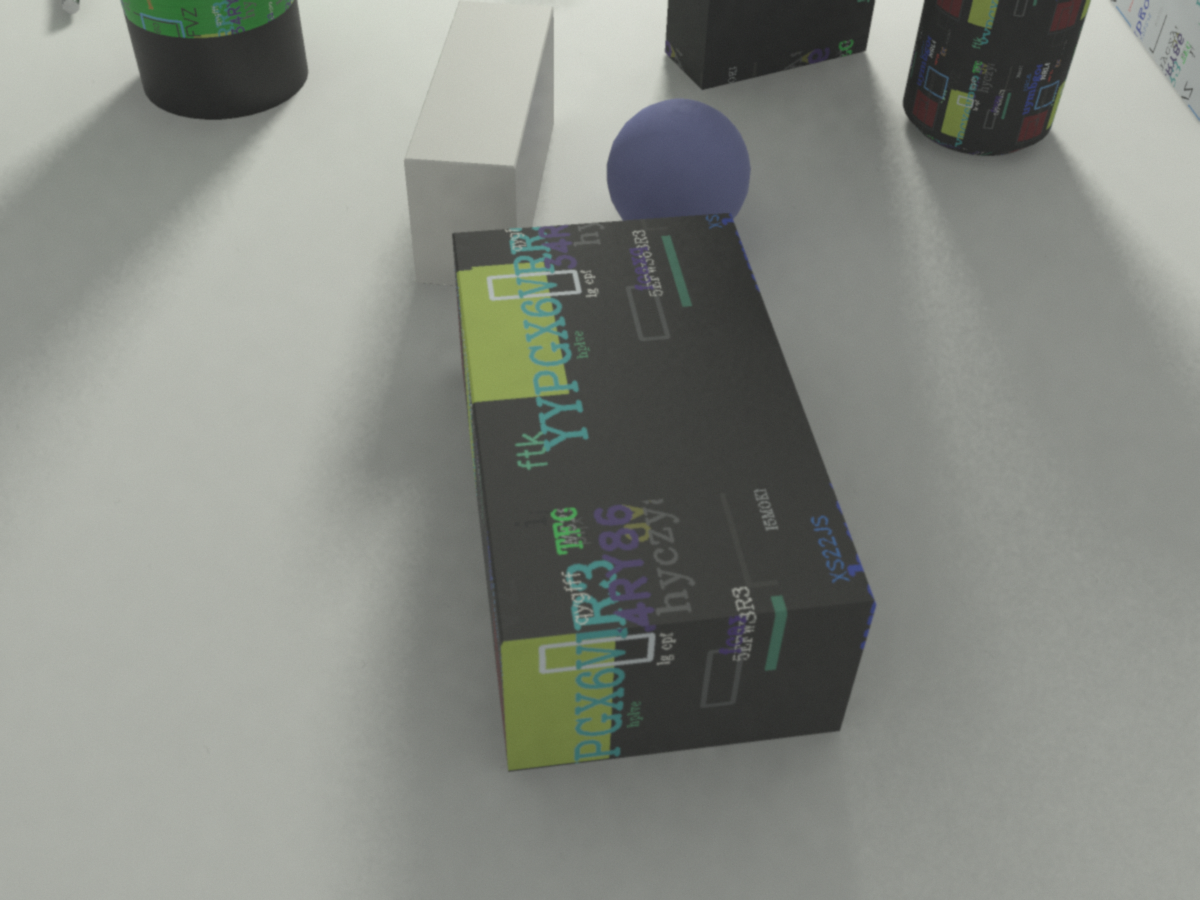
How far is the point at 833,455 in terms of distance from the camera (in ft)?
1.45

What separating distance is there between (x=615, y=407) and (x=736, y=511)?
0.165 ft

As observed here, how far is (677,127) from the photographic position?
1.585 feet

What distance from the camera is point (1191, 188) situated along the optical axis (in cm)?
56.0

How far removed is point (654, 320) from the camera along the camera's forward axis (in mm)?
397

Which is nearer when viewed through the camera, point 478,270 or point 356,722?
point 356,722

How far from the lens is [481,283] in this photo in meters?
0.41

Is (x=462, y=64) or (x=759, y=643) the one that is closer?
(x=759, y=643)

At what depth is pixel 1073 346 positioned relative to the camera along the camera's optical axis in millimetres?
485

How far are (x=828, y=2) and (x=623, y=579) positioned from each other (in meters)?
0.38

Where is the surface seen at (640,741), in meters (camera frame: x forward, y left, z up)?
(0.354, -0.011, -0.080)

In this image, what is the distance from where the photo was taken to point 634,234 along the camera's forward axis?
427 millimetres

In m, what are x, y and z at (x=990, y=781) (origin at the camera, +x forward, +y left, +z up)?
(0.357, -0.108, -0.092)

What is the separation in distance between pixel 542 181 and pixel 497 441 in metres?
0.22

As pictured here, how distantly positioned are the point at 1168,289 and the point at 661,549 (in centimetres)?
28.8

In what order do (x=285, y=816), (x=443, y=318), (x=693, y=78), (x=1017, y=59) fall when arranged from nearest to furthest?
(x=285, y=816), (x=443, y=318), (x=1017, y=59), (x=693, y=78)

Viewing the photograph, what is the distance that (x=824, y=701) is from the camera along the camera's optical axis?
1.160ft
